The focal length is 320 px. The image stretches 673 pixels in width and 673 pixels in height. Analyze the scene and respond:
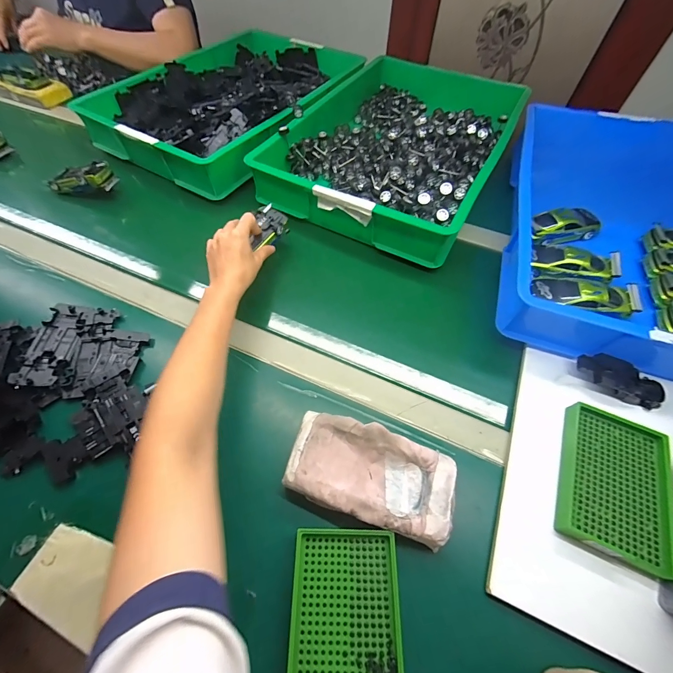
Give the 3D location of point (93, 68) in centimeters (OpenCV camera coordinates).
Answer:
(-63.8, -70.4, 83.7)

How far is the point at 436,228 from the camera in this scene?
1.473ft

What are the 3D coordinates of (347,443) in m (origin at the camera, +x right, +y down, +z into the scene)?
(0.011, 0.114, 0.343)

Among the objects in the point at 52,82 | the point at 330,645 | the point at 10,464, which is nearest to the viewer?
the point at 330,645

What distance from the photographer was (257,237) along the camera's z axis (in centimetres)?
47.6

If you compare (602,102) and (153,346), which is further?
(602,102)

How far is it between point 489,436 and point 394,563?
0.576ft

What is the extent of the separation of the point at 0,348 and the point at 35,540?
239 mm

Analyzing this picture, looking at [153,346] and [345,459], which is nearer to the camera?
[345,459]

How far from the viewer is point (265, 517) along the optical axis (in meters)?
0.33

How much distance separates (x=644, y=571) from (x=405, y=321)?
0.40 metres

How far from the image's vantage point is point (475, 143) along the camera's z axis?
554 millimetres

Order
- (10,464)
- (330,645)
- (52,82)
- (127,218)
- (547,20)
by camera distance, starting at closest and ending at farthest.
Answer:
1. (330,645)
2. (10,464)
3. (127,218)
4. (52,82)
5. (547,20)

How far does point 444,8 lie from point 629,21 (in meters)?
0.59

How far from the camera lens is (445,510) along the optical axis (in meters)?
0.30

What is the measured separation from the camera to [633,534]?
29.9cm

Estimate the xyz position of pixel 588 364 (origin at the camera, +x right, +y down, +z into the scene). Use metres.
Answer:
(0.301, 0.034, 0.382)

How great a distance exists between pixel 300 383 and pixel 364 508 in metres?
0.16

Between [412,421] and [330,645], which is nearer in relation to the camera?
[330,645]

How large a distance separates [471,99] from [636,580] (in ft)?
2.94

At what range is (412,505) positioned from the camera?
1.019 ft

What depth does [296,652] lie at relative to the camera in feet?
0.85

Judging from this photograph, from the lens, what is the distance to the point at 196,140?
0.60m
